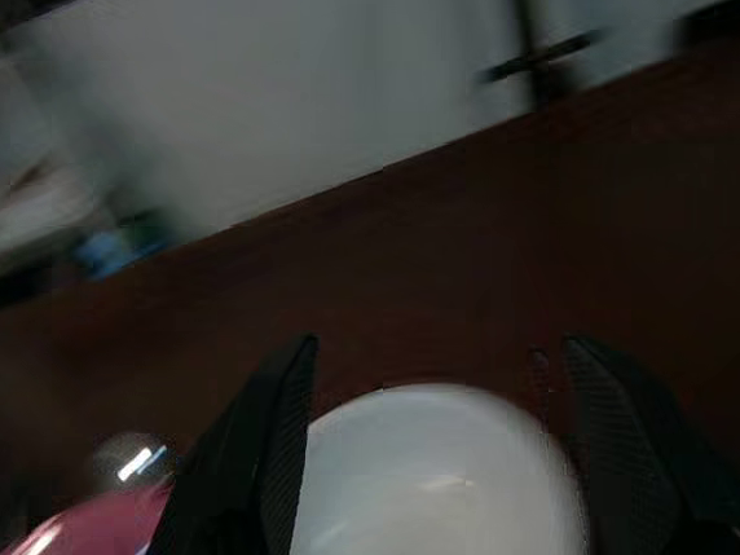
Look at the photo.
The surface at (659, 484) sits 2.7 inches from the camera.
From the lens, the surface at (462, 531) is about 9.1 inches away.
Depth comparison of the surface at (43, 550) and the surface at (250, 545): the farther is the surface at (43, 550).
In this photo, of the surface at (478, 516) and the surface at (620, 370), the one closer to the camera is the surface at (620, 370).
